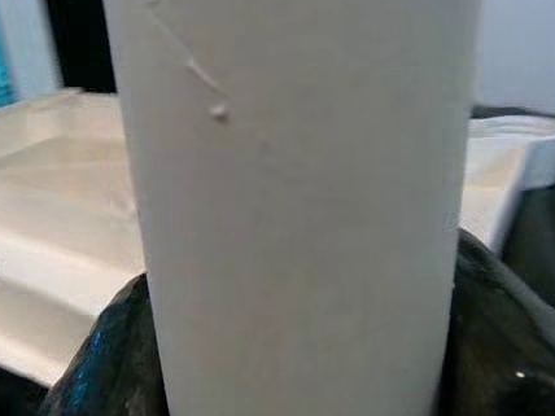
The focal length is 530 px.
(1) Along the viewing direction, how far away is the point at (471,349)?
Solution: 0.061 metres
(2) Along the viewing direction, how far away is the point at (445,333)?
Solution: 0.064 metres
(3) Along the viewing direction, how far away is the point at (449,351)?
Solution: 0.064 metres
